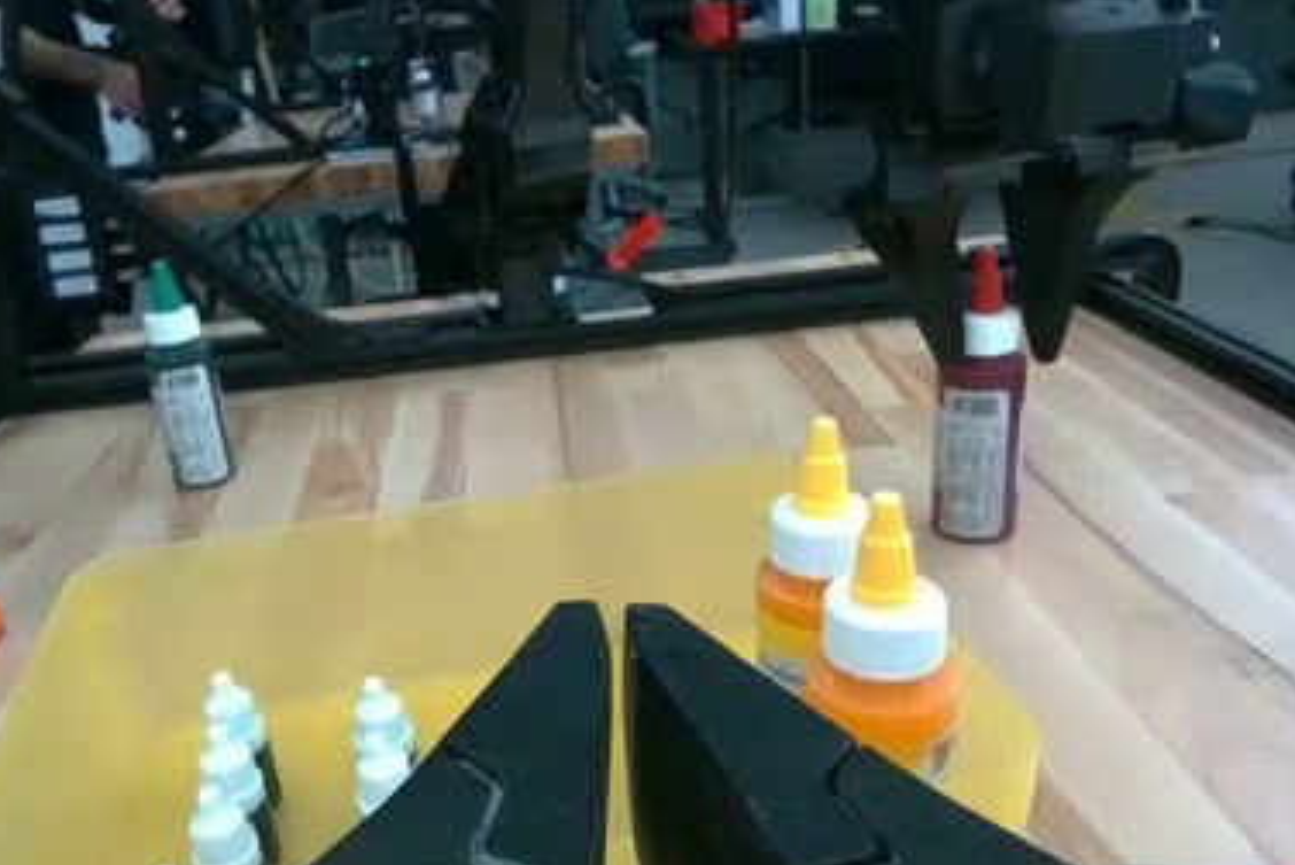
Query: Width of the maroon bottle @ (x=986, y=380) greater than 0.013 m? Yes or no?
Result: yes
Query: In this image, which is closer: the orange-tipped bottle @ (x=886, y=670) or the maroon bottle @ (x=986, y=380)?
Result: the orange-tipped bottle
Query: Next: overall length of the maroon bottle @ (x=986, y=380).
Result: 11.8 cm
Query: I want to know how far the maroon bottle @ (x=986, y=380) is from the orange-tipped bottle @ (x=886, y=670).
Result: 23.4 cm
